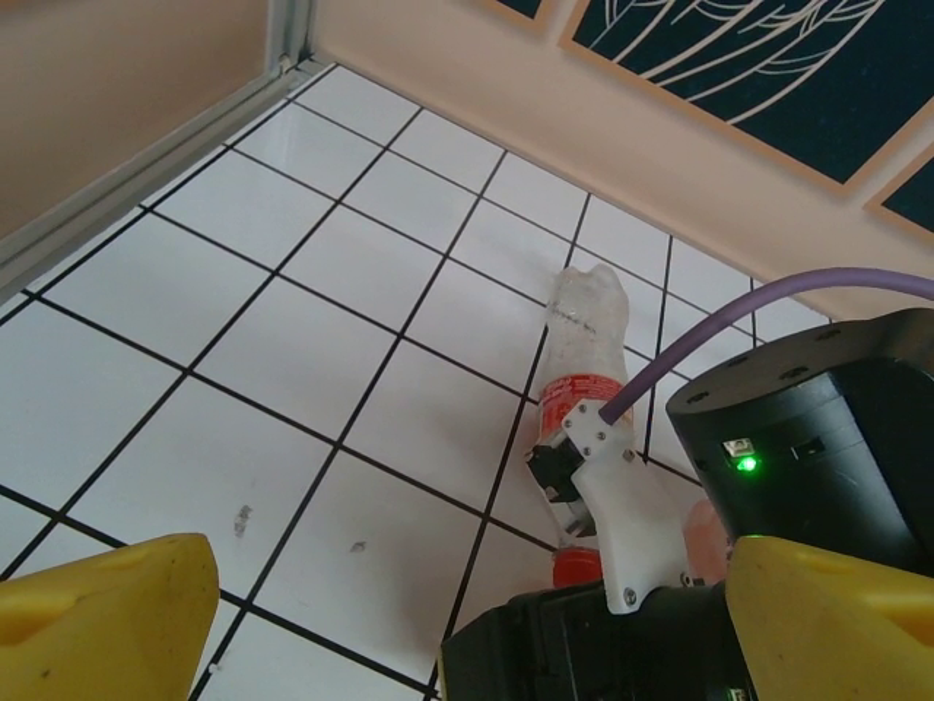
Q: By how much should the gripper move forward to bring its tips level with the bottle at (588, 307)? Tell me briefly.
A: 39.4 cm in the pointing direction.
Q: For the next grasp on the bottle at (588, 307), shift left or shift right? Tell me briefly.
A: Hmm, right.
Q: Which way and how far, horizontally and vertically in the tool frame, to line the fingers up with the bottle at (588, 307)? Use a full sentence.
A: It's 10.3 cm right and 11.3 cm down in the gripper's frame.
